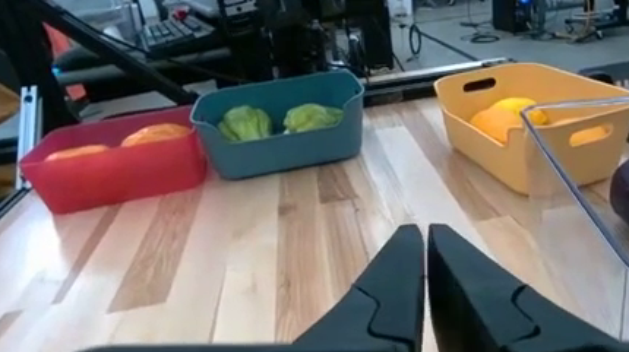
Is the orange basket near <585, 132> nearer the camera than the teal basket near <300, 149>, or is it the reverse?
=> The orange basket.
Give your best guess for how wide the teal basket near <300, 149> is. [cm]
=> 18.2 centimeters.
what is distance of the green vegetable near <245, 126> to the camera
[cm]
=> 58.8 centimeters.
